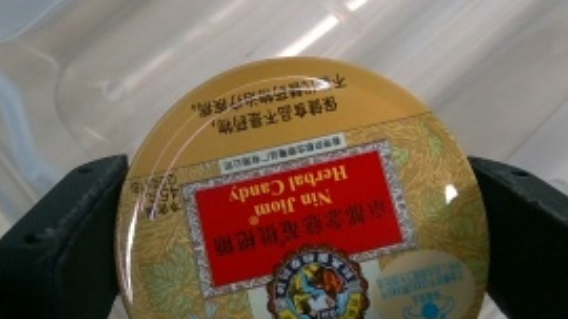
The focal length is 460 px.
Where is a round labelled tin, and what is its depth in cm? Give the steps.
Pixel: (301, 252)
Endpoints: (118, 231), (487, 231)
Size in pixels = 487 − 118 = 369 px
Physical size ≈ 6.6 cm
Distance from the camera = focal length × physical size / size in pixels = 460 × 6.6 / 369 = 8.2 cm
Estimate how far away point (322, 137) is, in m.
0.083
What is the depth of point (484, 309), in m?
0.193
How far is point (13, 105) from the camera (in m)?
0.220
